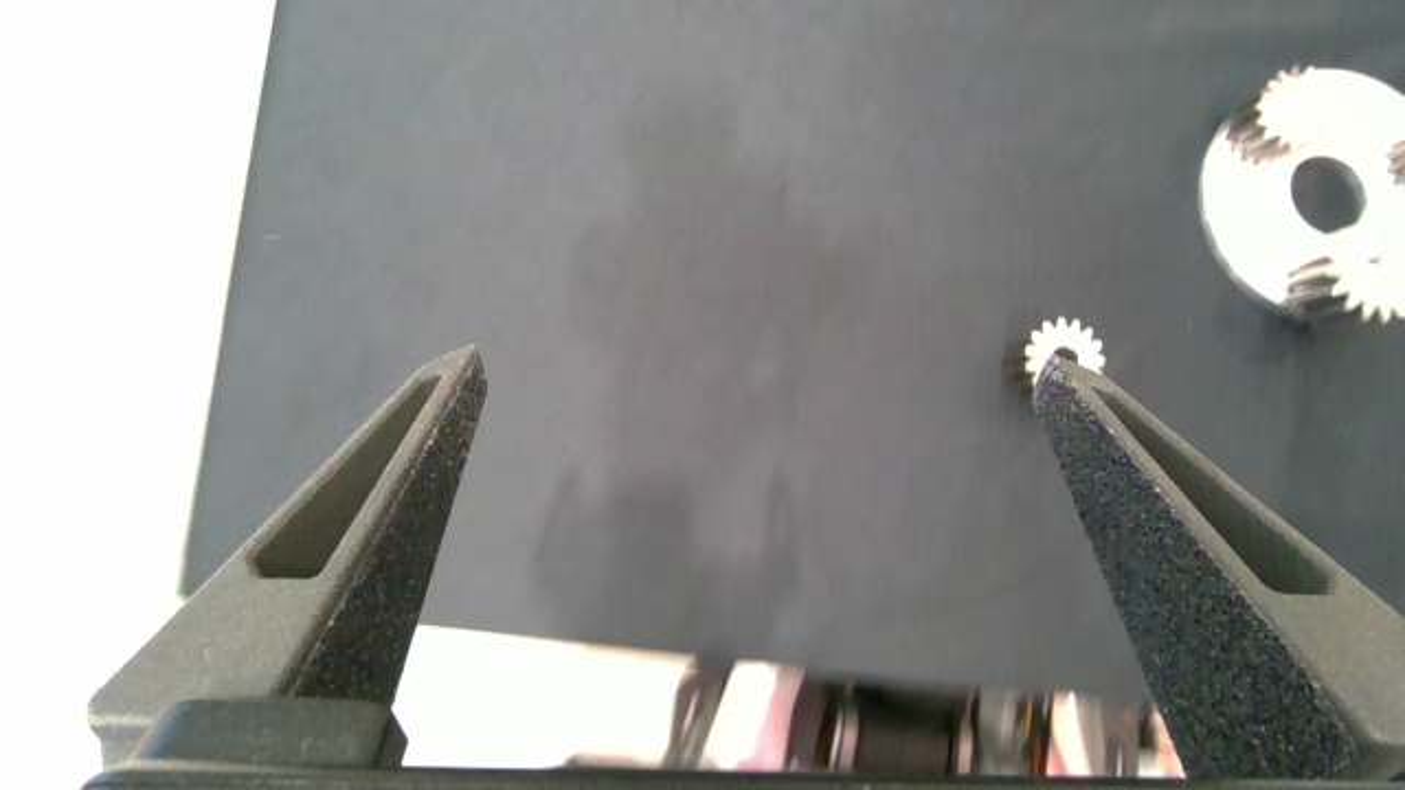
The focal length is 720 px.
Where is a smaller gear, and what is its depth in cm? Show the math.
Position in the image: (1061, 339)
Edge pixels: (1025, 352), (1101, 341)
Apparent size = √((1101 − 1025)² + (352 − 341)²) = 77 px
Real size ≈ 4.1 cm
Distance = focal length × real size ÷ apparent size = 720 × 4.1 ÷ 77 = 38.3 cm
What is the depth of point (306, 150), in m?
0.37
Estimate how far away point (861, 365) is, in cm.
38.3
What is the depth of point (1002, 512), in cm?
38.3
